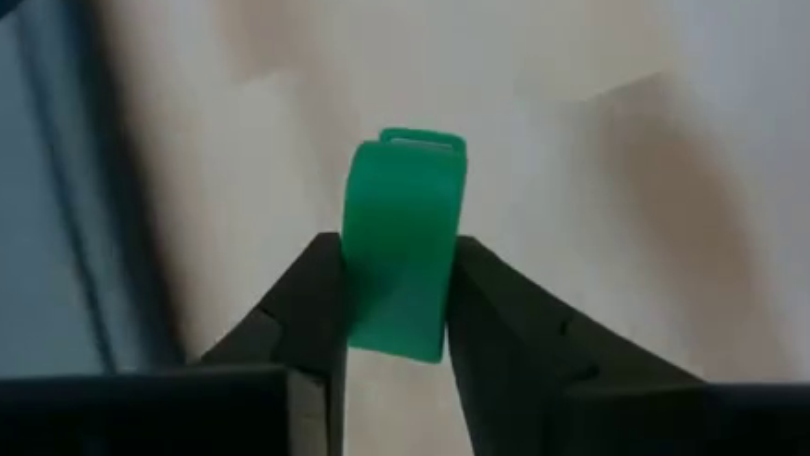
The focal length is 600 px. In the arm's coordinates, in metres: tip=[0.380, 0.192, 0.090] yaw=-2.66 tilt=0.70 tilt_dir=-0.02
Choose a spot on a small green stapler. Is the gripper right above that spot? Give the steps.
Small green stapler: at (405, 248)
Going straight down, the gripper lands at: (565, 210)
Gap right in the image ≈ 0.009 m (measured in the arm's xy plane; from this camera angle, the point appears left of the landing spot)
Gap up in the image ≈ 0.006 m (measured in the arm's xy plane; from this camera angle, the point appears below the landing spot)
Image right, in the arm's axes = (cos(yaw), sin(yaw)) = (cos(-2.66), sin(-2.66)) = (-0.886, -0.463)
Image up, in the arm's axes = (-sin(yaw), cos(yaw)) = (0.463, -0.886)
Move = gap right × image right + gap up × image up = 0.009 × (-0.886, -0.463) + 0.006 × (0.463, -0.886) = (-0.005, -0.009) m
Target = tip + move = (0.380, 0.192) + (-0.005, -0.009) = (0.375, 0.183) m
Length of the move = √((-0.005)² + (-0.009)²) = 0.010 m
Lined up (within 0.02 m)? 0.010 < 0.02, so yes
